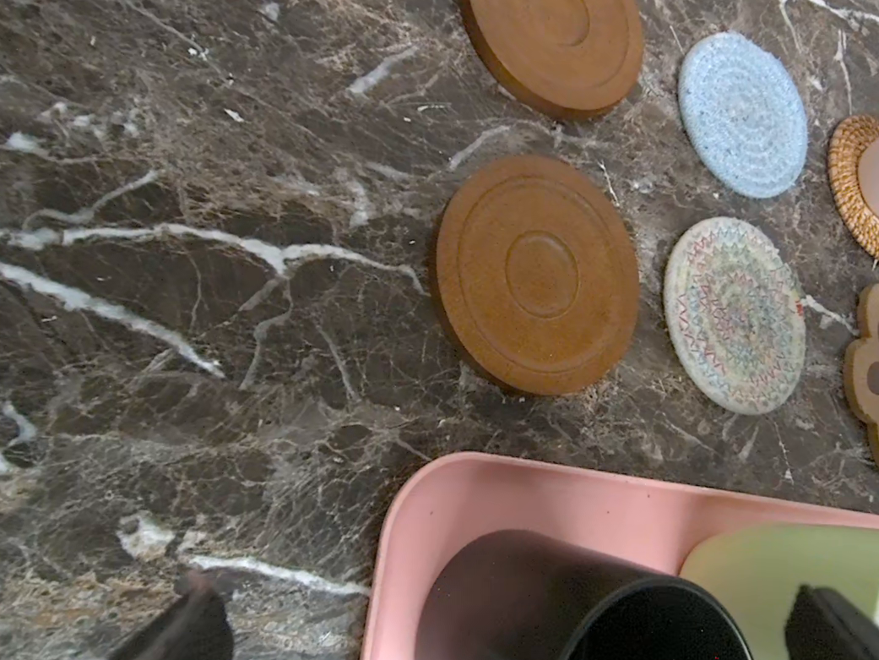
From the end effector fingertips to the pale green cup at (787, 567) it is nineteen centimetres.
